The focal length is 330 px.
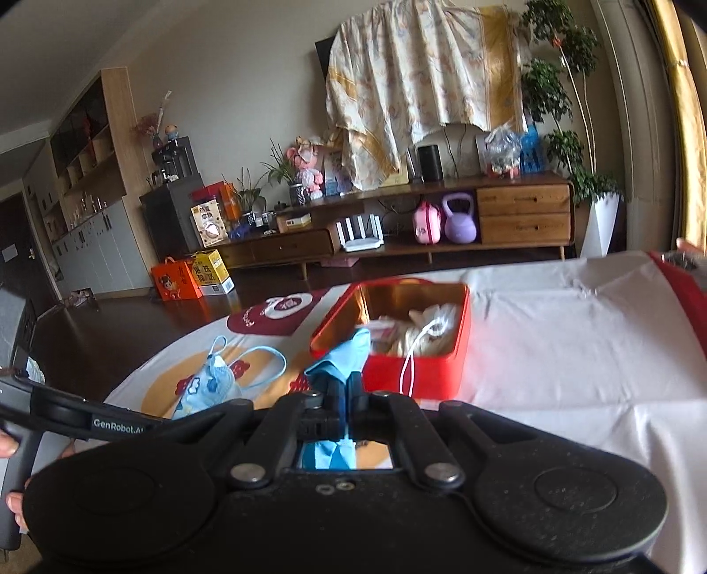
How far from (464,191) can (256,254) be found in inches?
53.72

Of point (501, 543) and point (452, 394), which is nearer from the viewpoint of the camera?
point (501, 543)

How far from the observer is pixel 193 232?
2.312 m

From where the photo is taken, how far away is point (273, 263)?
6.980 feet

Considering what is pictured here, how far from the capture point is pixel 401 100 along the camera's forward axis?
61.28 inches

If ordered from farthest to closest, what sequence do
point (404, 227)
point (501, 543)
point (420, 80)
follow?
point (404, 227) > point (420, 80) > point (501, 543)

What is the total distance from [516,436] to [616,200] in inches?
73.60

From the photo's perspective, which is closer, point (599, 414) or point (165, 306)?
point (599, 414)

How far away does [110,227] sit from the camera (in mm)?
2595

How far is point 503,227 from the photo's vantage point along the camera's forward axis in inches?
59.55

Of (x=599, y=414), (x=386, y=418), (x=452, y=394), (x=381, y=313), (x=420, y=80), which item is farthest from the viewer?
(x=420, y=80)

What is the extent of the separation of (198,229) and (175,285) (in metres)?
0.517

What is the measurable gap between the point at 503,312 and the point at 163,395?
0.572 m

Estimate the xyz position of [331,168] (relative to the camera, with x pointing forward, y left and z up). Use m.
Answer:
(1.986, 0.099, 0.846)

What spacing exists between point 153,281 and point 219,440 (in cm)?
315.5

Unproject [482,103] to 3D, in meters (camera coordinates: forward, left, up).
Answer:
(1.424, -0.727, 1.064)

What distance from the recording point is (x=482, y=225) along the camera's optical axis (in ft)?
5.092

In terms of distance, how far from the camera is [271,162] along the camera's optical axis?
212.3 cm

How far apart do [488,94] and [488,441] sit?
190.7 cm

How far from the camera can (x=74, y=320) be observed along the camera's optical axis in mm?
2880

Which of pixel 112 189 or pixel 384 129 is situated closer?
pixel 384 129

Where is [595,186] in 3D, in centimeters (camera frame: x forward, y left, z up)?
(121.8, -123.8, 57.2)

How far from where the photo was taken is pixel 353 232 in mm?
1997
